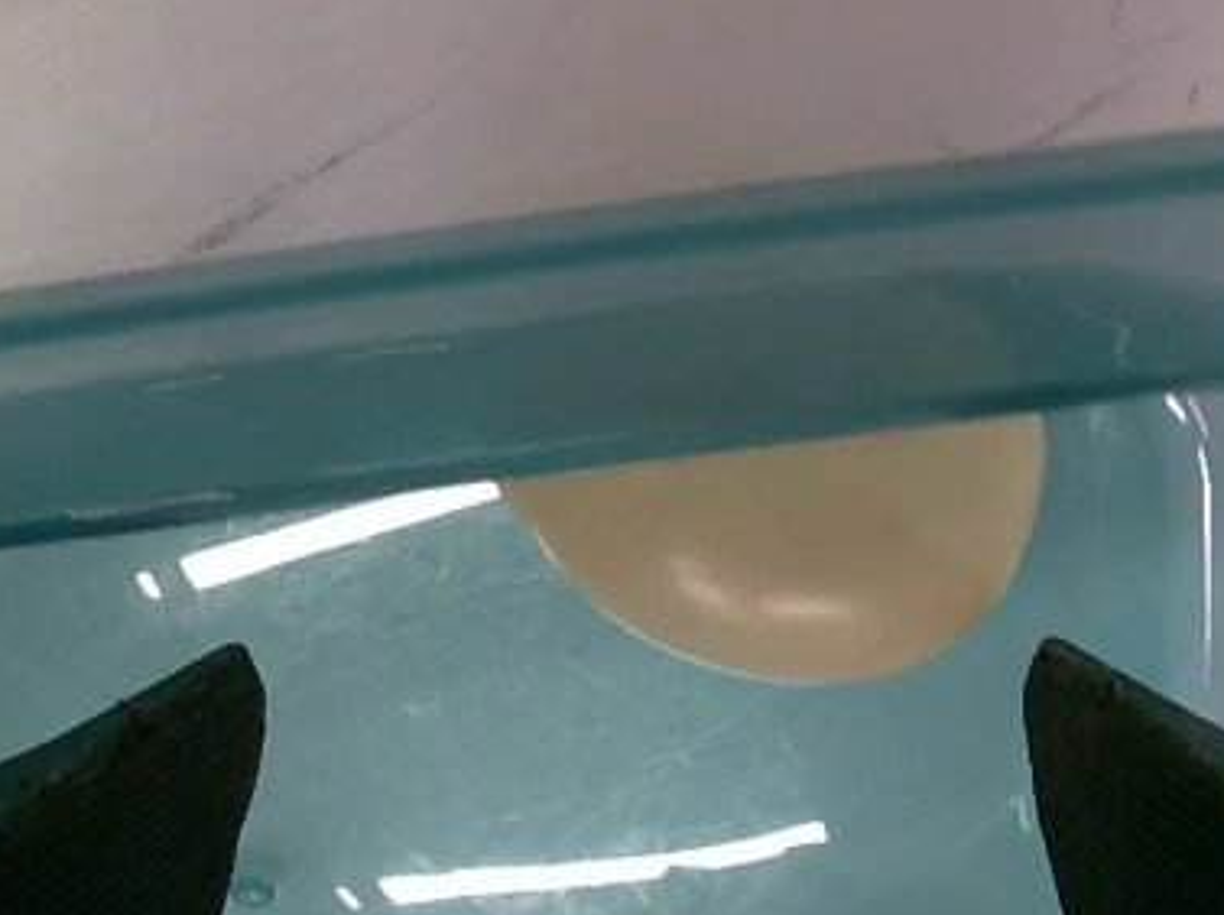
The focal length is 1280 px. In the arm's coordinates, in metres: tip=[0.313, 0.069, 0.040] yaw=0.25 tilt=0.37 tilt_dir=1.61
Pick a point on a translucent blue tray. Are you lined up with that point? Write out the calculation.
Translucent blue tray: at (595, 913)
Where the gripper would land: (613, 533)
Error right in the picture ≈ -0.004 m
Error up in the picture ≈ -0.073 m
Picture right, in the arm's axes = (cos(yaw), sin(yaw)) = (cos(0.25), sin(0.25)) = (0.969, 0.247)
Picture up, in the arm's axes = (-sin(yaw), cos(yaw)) = (-0.247, 0.969)
Move = error right × picture right + error up × picture up = -0.004 × (0.969, 0.247) + (-0.073) × (-0.247, 0.969) = (0.014, -0.072) m
Goal = tip + move = (0.313, 0.069) + (0.014, -0.072) = (0.327, -0.003) m
Distance to move = √(0.014² + (-0.072)²) = 0.073 m
Lined up (within 0.02 m)? 0.073 ≥ 0.02, so no
